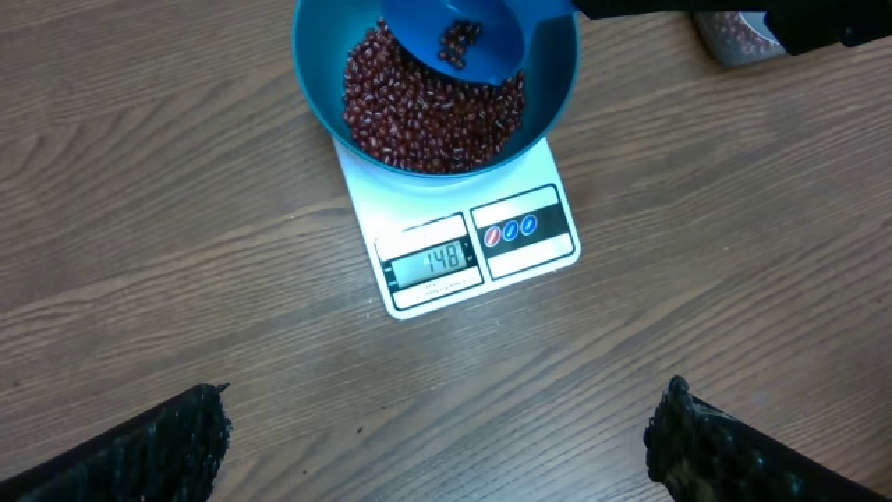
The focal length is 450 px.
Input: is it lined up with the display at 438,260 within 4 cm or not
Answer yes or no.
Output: no
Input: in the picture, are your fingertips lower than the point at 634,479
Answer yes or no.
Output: no
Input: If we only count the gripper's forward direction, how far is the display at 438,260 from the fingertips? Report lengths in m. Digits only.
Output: 0.227
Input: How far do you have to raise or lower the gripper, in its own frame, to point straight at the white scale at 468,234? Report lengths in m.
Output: 0.064 down
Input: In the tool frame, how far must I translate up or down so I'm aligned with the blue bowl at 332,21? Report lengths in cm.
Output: 7.8 up
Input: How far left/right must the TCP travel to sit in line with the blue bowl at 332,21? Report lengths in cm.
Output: 7.4 to the left
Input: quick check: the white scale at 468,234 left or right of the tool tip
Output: right
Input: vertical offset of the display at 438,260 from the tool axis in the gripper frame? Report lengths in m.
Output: 0.080 down
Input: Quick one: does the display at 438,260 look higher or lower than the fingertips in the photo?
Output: higher
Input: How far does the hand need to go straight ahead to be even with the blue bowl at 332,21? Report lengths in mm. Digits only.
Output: 257
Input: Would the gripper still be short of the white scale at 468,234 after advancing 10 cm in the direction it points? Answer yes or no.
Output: yes
